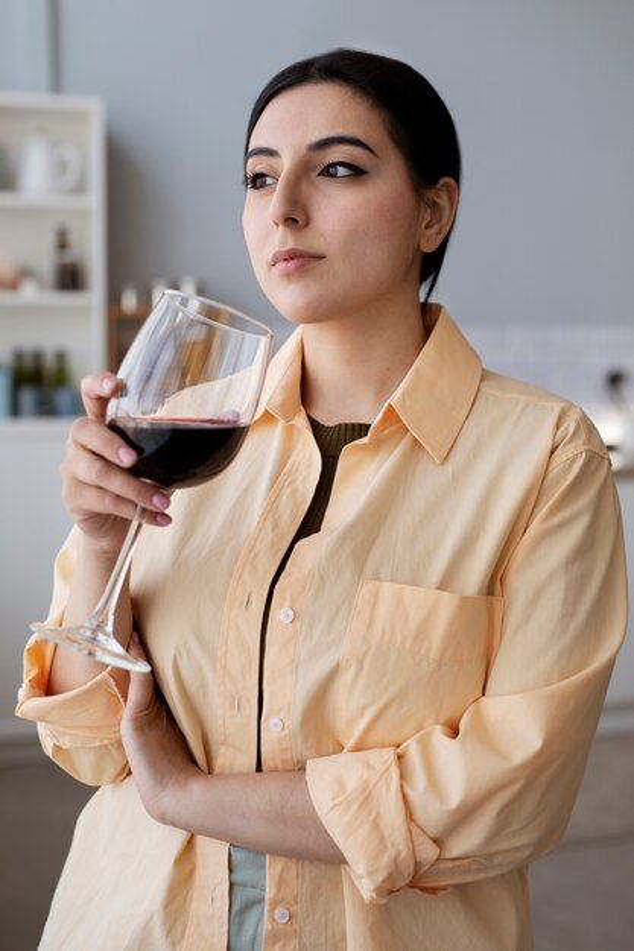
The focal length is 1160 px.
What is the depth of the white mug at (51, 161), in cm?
425.8
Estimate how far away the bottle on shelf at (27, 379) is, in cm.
424.6
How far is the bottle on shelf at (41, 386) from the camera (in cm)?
434.8
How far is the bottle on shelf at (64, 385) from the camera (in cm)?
424.2
